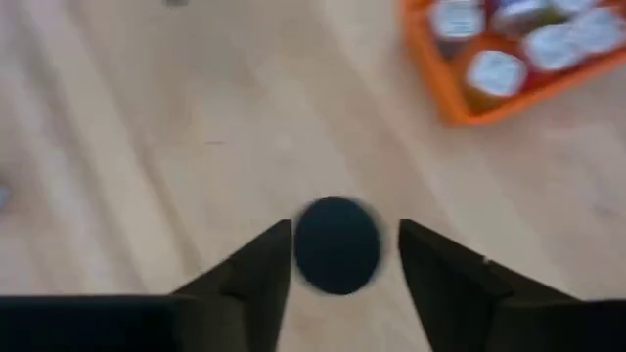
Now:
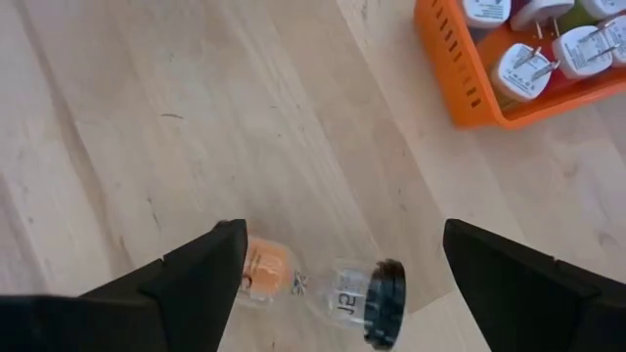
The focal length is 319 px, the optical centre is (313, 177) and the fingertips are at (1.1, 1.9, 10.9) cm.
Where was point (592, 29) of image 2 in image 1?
[557, 28]
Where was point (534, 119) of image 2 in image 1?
[509, 113]
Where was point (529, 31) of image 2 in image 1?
[505, 35]
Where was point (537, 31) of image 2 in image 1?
[513, 34]
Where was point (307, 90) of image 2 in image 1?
[318, 112]
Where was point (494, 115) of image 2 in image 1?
[458, 116]
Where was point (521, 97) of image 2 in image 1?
[493, 95]
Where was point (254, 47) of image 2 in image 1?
[272, 84]
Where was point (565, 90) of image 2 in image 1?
[539, 83]
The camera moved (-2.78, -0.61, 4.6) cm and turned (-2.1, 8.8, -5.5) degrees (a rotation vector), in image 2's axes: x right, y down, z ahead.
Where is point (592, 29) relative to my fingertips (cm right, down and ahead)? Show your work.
Match in image 1: (557, 28)
Lens distortion: small
Without the rotation = (557, 28) rotated by (2.1, -8.8, 5.5) degrees = (502, 49)
Disparity in x = 502 - 592 = -90 px
Pixels from centre = 502 - 313 = 189 px
Depth = (focal length * move right - pixels from centre * move ahead) / disparity = (319 * (-2.78) - 189 * 4.6) / (-90) = (-886.82 - 869.4) / (-90) = -1756.22 / (-90) = 19.5 cm
Right of the camera ≈ 17.2 cm
Down from the camera ≈ -9.2 cm
From the fingertips = (right, down, depth) - fingertips = (17.2, -9.2, 19.5) - (1.1, 1.9, 10.9) = (16.1, -11.1, 8.6) cm
Would the fingertips close on that exact spot? no
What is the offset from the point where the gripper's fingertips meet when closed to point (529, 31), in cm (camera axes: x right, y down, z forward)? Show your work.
Match in image 1: (505, 35)
Lens distortion: small
Without the rotation = (505, 35) rotated by (2.1, -8.8, 5.5) degrees = (458, 48)
Disparity in x = 458 - 529 = -71 px
Pixels from centre = 458 - 313 = 145 px
Depth = (focal length * move right - pixels from centre * move ahead) / disparity = (319 * (-2.78) - 145 * 4.6) / (-71) = (-886.82 - 667) / (-71) = -1553.82 / (-71) = 21.9 cm
Right of the camera ≈ 15.1 cm
Down from the camera ≈ -10.1 cm
From the fingertips = (right, down, depth) - fingertips = (15.1, -10.1, 21.9) - (1.1, 1.9, 10.9) = (14.0, -12.0, 11.0) cm
Would the fingertips close on that exact spot? no
